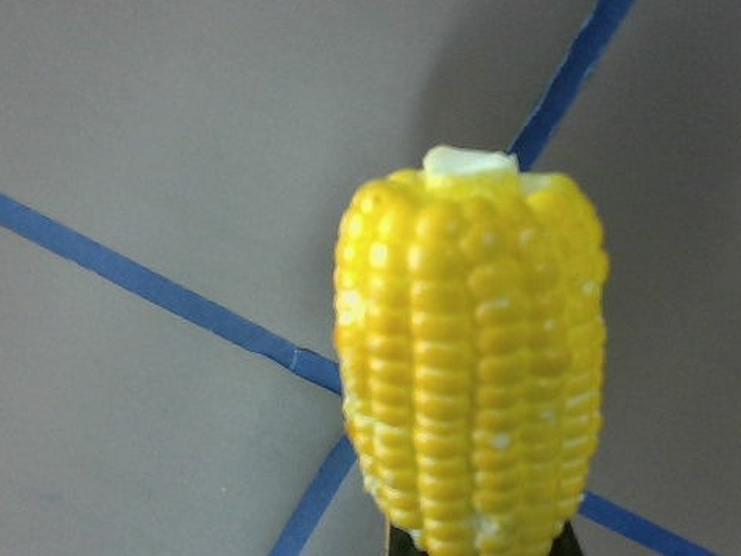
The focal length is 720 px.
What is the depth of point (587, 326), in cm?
11.3
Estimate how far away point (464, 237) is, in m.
0.11
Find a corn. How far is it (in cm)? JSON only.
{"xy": [470, 263], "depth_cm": 10.6}
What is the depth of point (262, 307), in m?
0.25
